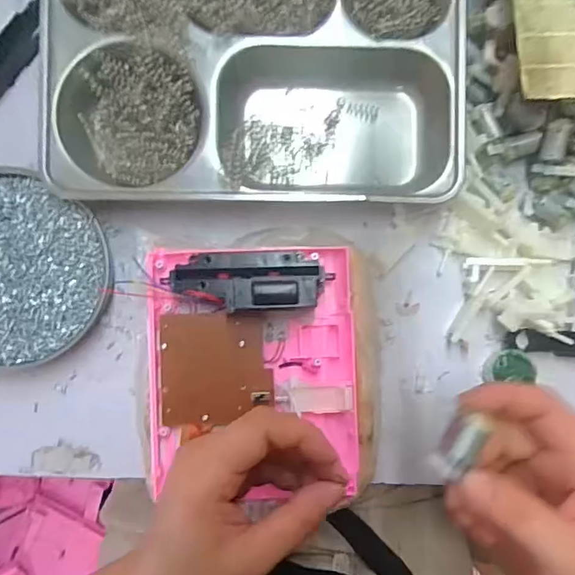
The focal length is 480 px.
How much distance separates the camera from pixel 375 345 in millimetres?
327

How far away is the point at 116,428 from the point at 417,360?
0.228 metres

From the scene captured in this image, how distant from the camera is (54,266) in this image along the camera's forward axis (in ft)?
1.106

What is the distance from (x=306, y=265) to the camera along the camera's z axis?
0.312 metres

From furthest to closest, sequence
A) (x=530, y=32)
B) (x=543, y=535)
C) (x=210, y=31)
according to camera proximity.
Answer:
(x=210, y=31)
(x=530, y=32)
(x=543, y=535)

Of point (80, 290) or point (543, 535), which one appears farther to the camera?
point (80, 290)

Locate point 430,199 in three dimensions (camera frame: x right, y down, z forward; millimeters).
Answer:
(98, -59, 336)

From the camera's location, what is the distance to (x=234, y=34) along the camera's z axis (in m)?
0.339

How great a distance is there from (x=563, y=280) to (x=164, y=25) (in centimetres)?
33.2

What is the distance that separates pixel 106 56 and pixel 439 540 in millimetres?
455

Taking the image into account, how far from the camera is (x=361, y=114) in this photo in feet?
1.197

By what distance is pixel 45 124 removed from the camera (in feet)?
1.079

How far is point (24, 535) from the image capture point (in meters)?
0.772

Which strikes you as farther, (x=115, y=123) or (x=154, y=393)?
(x=115, y=123)

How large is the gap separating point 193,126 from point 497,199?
0.720 feet

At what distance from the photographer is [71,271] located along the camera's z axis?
0.337m

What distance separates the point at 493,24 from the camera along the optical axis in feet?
1.074

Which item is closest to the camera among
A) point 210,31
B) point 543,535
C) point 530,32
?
point 543,535

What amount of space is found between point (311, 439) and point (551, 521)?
11.4 centimetres

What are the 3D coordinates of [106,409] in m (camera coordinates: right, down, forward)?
(-0.133, 0.090, 0.349)

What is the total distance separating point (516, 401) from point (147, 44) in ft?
1.031

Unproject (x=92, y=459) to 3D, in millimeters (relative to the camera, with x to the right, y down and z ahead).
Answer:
(-142, 125, 344)
